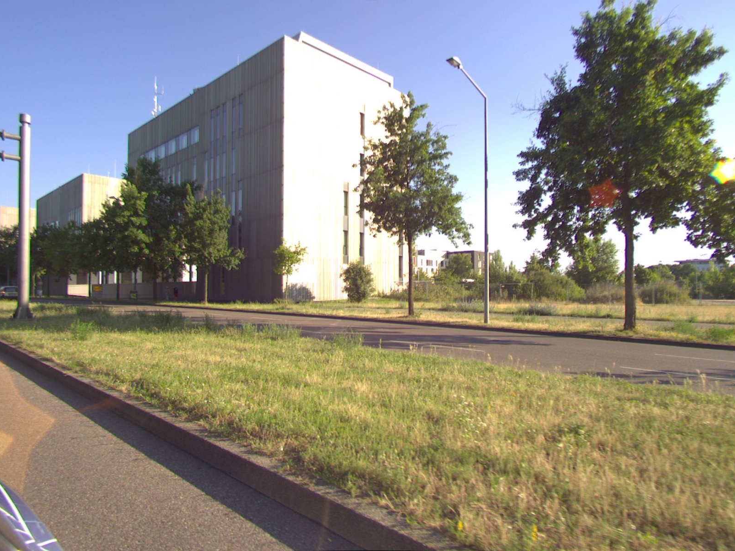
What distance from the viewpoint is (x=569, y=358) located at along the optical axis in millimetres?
10222

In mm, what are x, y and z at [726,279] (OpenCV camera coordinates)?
(56786, 699, 71695)

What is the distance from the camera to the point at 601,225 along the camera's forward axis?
687 inches

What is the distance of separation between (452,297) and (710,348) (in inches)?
1483

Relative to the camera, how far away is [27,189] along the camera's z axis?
53.0 ft

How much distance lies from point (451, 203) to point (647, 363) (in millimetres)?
11815

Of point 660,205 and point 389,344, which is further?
point 660,205

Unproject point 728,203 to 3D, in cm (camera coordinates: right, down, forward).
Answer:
(1003, -196, 1260)

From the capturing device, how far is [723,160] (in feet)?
49.6

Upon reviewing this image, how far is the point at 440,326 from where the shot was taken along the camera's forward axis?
19.3m

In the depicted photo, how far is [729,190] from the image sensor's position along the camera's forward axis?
41.8 feet

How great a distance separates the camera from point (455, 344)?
13.2 m

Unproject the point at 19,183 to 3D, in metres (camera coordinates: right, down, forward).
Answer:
(-12.06, -3.10, 16.04)

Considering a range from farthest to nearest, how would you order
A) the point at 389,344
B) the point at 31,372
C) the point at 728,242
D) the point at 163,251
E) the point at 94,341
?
the point at 163,251 > the point at 728,242 > the point at 389,344 > the point at 94,341 > the point at 31,372

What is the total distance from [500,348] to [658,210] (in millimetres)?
6780

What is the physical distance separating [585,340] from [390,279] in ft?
119

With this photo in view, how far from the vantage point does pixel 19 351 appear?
30.8 ft

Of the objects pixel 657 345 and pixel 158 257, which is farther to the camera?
pixel 158 257

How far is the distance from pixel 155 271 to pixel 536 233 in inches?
1433

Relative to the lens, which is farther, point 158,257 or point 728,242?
point 158,257

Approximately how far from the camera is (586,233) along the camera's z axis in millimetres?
17705

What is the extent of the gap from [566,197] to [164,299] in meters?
46.7

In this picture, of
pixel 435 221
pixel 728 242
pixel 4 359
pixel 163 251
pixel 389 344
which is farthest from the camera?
pixel 163 251
